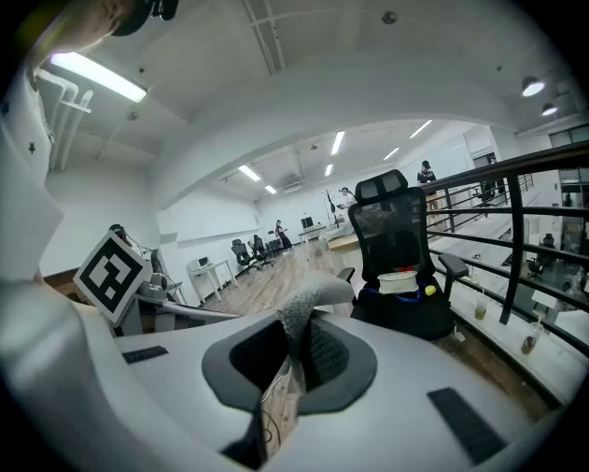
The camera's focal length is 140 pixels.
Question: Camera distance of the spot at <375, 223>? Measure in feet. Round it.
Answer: 3 feet

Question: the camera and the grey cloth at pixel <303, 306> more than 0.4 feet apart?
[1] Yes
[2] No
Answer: [2] No

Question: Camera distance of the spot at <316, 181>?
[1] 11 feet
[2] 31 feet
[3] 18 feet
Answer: [3] 18 feet

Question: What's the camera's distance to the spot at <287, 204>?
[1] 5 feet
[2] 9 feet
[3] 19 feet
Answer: [3] 19 feet

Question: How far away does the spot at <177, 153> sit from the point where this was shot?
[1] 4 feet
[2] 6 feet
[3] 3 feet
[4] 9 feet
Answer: [2] 6 feet

